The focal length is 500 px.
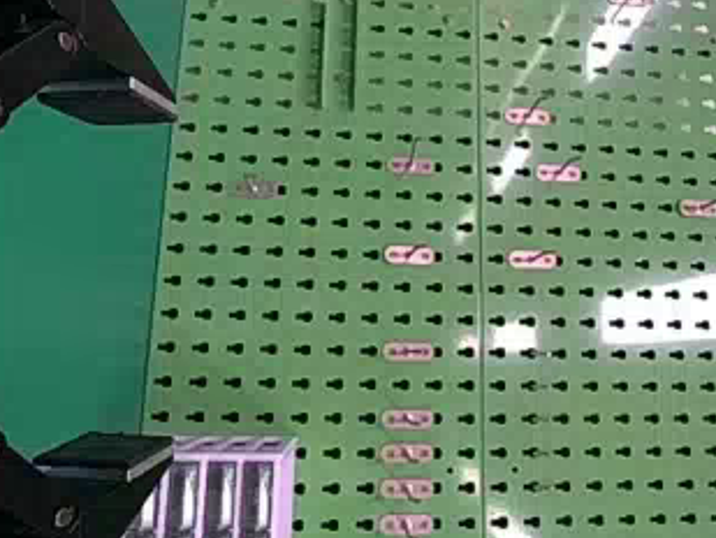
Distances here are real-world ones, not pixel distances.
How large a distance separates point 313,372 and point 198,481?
227 millimetres

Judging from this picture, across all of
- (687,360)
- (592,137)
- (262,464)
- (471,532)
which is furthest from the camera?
(592,137)

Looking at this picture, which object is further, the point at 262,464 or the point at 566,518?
the point at 566,518

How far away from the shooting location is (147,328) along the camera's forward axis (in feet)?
2.468

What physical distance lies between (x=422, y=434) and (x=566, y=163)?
50.2cm

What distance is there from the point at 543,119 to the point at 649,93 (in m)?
0.207

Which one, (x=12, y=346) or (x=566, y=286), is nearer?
(x=12, y=346)

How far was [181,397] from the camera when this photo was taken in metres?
0.747

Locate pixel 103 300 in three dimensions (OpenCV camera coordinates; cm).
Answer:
(-30.4, 3.8, 62.7)

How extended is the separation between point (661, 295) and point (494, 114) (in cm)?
41.0

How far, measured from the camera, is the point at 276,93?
838 millimetres

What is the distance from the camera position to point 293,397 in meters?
0.748

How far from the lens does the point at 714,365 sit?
0.756 metres

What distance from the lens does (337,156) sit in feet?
2.686

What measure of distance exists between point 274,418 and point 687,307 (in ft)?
2.237

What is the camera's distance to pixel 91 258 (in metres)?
0.602

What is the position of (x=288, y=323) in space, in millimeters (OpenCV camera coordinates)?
(-103, 83, 768)

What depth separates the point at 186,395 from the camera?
0.748 meters

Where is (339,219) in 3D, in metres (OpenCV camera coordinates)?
(-0.027, -0.079, 0.799)

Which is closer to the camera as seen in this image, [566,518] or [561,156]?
[566,518]

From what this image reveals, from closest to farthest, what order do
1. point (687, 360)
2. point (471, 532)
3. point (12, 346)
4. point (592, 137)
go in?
point (12, 346) → point (471, 532) → point (687, 360) → point (592, 137)

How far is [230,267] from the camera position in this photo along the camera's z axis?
78.4 cm

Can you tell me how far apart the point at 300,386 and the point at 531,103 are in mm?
608
